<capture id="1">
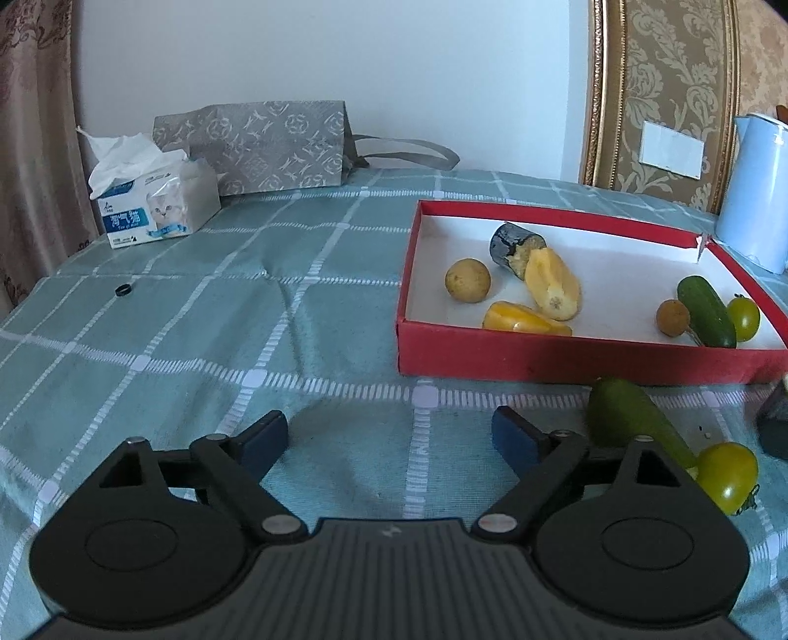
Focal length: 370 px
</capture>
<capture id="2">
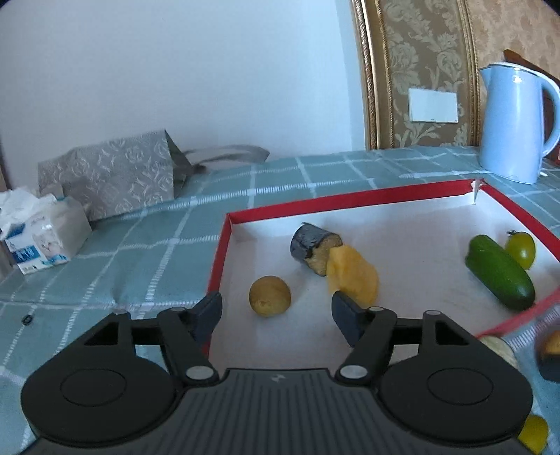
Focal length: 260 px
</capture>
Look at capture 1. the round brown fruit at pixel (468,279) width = 3 cm
